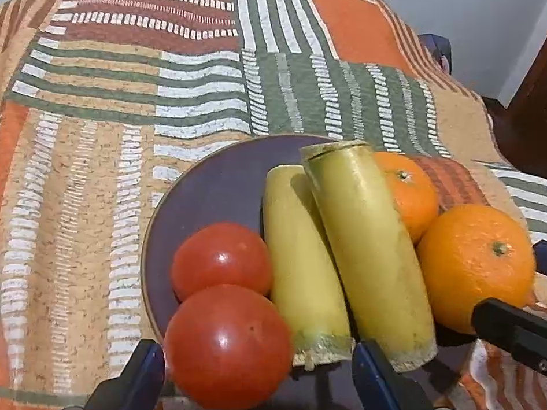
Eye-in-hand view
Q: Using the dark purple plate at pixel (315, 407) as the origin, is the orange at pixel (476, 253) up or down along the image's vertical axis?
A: Up.
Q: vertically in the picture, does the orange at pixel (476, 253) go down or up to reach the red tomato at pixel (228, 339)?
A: Down.
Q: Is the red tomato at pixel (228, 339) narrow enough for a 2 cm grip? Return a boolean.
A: False
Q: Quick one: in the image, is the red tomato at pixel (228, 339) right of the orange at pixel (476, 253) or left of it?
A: Left.
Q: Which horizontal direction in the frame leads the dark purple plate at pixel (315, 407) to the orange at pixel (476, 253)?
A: Right.
